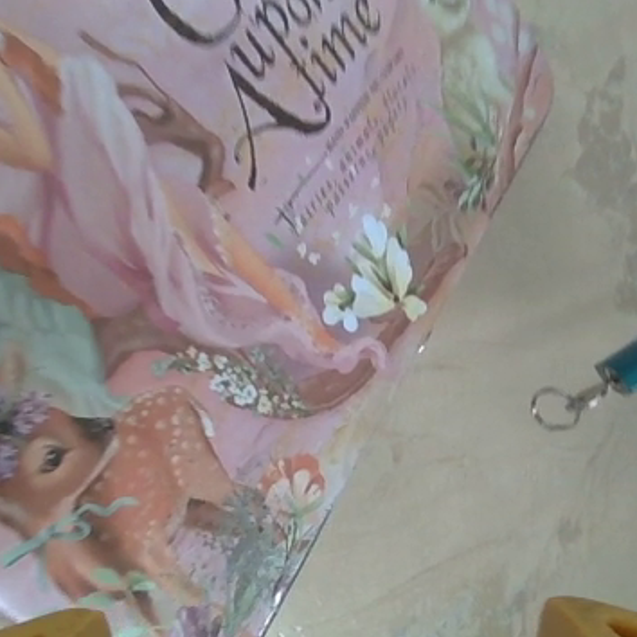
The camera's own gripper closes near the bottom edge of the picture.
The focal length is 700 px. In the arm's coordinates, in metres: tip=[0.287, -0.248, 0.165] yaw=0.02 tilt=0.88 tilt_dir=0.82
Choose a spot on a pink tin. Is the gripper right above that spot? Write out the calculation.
Pink tin: at (105, 220)
Where the gripper would land: (116, 575)
Gap right in the picture ≈ -0.008 m
Gap up in the picture ≈ 0.073 m
Picture right, in the arm's axes = (cos(yaw), sin(yaw)) = (cos(0.02), sin(0.02)) = (1.000, 0.020)
Picture up, in the arm's axes = (-sin(yaw), cos(yaw)) = (-0.020, 1.000)
Move = gap right × picture right + gap up × picture up = -0.008 × (1.000, 0.020) + 0.073 × (-0.020, 1.000) = (-0.009, 0.073) m
Goal = tip + move = (0.287, -0.248) + (-0.009, 0.073) = (0.278, -0.175) m
Distance to move = √((-0.009)² + 0.073²) = 0.074 m
Lined up (within 0.02 m)? 0.074 ≥ 0.02, so no
